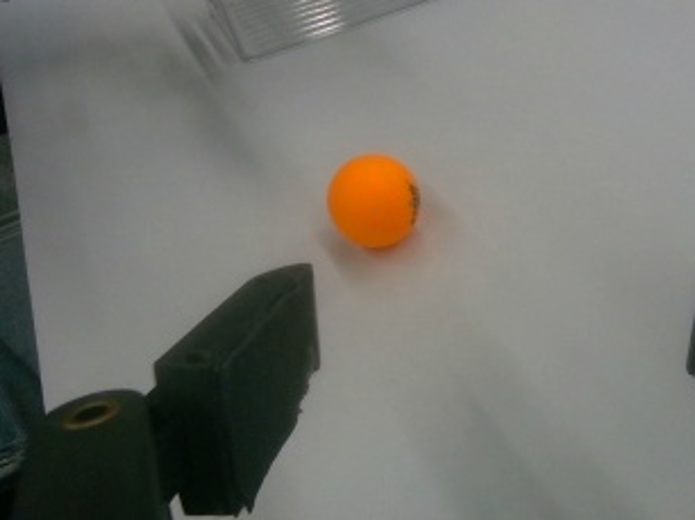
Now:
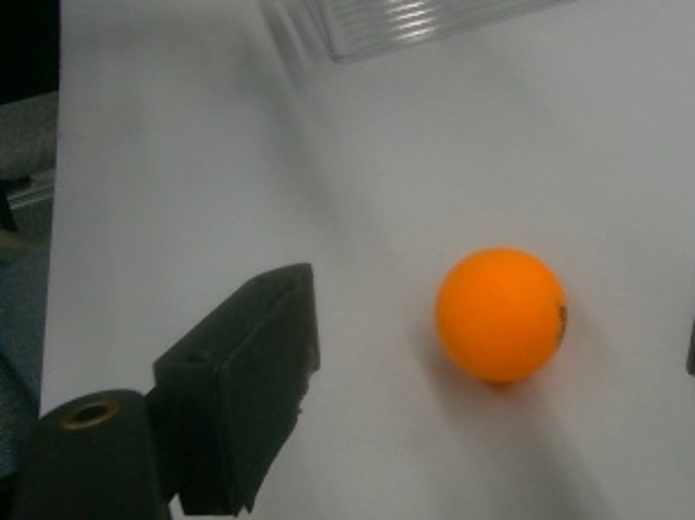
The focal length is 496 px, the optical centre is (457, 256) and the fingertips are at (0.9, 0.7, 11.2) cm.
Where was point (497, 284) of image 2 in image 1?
[365, 174]
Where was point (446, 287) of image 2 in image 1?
[333, 184]
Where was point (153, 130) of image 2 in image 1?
[97, 128]
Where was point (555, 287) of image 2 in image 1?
[407, 174]
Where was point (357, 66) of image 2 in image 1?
[265, 64]
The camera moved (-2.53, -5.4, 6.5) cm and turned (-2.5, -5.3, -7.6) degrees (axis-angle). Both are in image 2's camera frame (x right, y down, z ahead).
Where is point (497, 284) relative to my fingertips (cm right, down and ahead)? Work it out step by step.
Same point in image 1: (365, 174)
Lens distortion: small
Without the rotation = (365, 174) rotated by (2.5, 5.3, 7.6) degrees = (424, 144)
Shift in y = 144 − 284 = -140 px
Pixels from centre = 144 − 256 = -112 px
Depth = (focal length × move down − pixels from centre × move ahead) / shift = (496 × (-5.4) − (-112) × 6.5) / (-140) = (-2678.4 − (-728)) / (-140) = -1950.4 / (-140) = 13.9 cm
Right of the camera = (x − centre x) × depth / focal length = (497 − 457) × 13.9 / 496 = 1.1 cm
Down from the camera = (y − centre y) × depth / focal length = (284 − 256) × 13.9 / 496 = 0.8 cm
Offset = (right, down, depth) − fingertips = (1.1, 0.8, 13.9) − (0.9, 0.7, 11.2) = (0.2, 0.1, 2.7) cm
Would the fingertips close on that exact spot? no
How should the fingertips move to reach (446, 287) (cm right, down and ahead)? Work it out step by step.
Same point in image 1: (333, 184)
Lens distortion: small
Without the rotation = (333, 184) rotated by (2.5, 5.3, 7.6) degrees = (392, 151)
Shift in y = 151 − 287 = -136 px
Pixels from centre = 151 − 256 = -105 px
Depth = (focal length × move down − pixels from centre × move ahead) / shift = (496 × (-5.4) − (-105) × 6.5) / (-136) = (-2678.4 − (-682.5)) / (-136) = -1995.9 / (-136) = 14.7 cm
Right of the camera = (x − centre x) × depth / focal length = (446 − 457) × 14.7 / 496 = -0.3 cm
Down from the camera = (y − centre y) × depth / focal length = (287 − 256) × 14.7 / 496 = 0.9 cm
Offset = (right, down, depth) − fingertips = (-0.3, 0.9, 14.7) − (0.9, 0.7, 11.2) = (-1.2, 0.2, 3.5) cm
Would the fingertips close on that exact spot? no
